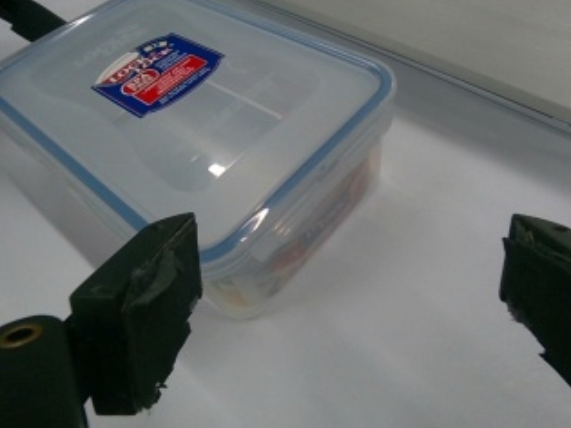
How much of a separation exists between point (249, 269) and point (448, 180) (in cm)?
13.0

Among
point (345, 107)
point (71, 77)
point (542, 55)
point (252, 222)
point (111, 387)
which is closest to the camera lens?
point (111, 387)

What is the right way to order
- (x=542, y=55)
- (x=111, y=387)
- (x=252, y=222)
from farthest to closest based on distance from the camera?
1. (x=542, y=55)
2. (x=252, y=222)
3. (x=111, y=387)

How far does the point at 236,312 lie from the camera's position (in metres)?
0.19

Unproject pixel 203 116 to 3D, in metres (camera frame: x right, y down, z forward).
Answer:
(-0.033, -0.040, 0.166)

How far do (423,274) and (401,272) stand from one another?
0.01 meters

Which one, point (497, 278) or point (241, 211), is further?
point (497, 278)

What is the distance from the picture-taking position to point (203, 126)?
0.16 m

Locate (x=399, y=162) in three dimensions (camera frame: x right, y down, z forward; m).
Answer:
(0.066, -0.030, 0.223)

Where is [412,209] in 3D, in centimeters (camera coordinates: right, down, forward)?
(6.7, -0.2, 20.4)

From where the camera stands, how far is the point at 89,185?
0.16 m

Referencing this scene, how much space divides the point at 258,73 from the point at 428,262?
119 mm

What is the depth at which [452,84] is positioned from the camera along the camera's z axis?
250 millimetres

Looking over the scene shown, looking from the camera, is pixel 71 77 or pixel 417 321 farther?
pixel 71 77

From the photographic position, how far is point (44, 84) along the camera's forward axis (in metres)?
0.20

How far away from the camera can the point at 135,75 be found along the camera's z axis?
0.19 m

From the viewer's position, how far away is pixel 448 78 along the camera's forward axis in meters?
0.25

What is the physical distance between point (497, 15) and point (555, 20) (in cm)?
3.8

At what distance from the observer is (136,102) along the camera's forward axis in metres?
0.18

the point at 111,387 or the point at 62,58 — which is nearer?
the point at 111,387

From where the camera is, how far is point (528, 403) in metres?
0.15

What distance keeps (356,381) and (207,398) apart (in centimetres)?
6.4

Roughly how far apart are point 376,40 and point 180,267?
251 millimetres
